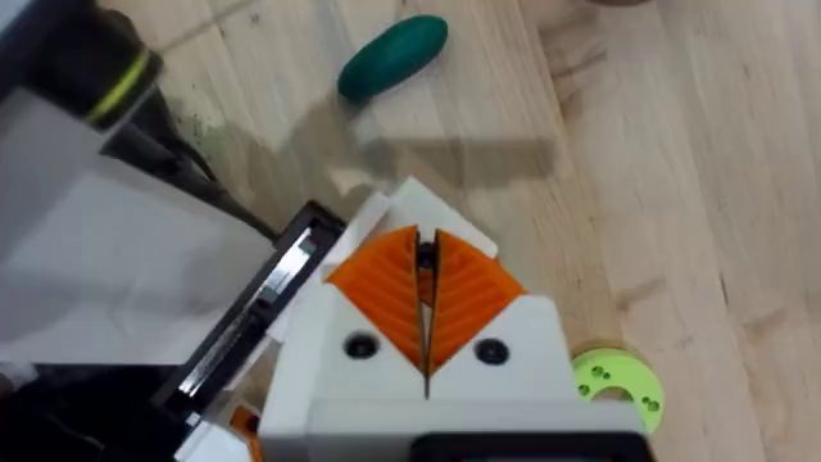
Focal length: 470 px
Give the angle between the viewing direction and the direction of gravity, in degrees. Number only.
9

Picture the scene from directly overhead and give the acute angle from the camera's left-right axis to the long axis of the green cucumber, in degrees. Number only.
33

